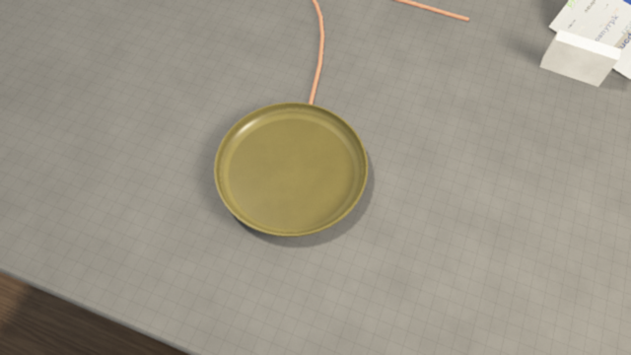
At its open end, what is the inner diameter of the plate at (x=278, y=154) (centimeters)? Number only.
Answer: 18.5
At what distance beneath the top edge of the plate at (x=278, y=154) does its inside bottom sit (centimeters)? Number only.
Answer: 1.7
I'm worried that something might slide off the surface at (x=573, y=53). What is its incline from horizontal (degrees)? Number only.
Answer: 90
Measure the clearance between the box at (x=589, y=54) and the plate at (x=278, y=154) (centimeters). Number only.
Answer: 29.7
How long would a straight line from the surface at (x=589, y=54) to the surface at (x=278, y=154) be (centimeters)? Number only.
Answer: 43.4
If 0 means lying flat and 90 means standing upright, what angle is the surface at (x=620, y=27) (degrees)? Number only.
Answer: 48
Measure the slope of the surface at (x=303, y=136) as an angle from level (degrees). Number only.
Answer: 0
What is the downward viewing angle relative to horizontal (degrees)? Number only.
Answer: 62
